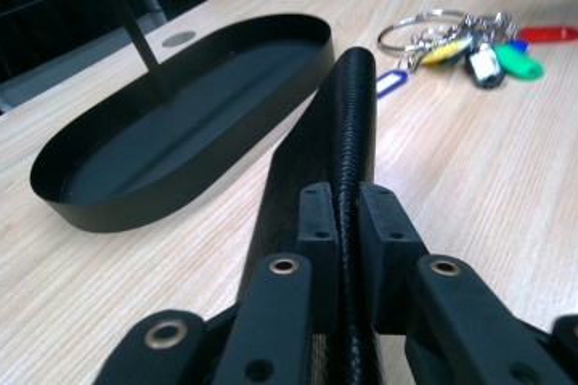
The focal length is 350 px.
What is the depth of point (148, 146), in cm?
30.5
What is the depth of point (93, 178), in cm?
28.8
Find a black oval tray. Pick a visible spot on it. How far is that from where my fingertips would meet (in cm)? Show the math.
Where the fingertips would meet: at (341, 212), depth ≈ 11.2 cm
Black oval tray: at (134, 159), depth ≈ 29.7 cm
Forward = object depth - fingertip depth = 29.7 - 11.2 = 18.5 cm
Right of the fingertips ≈ -16.0 cm
Down from the fingertips ≈ -3.4 cm
Straight-line distance = √(forward² + right² + down²) = √(18.5² + (-16.0)² + (-3.4)²) = 24.7 cm
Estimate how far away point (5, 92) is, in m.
1.388
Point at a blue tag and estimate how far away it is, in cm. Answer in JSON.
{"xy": [394, 77], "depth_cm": 29.8}
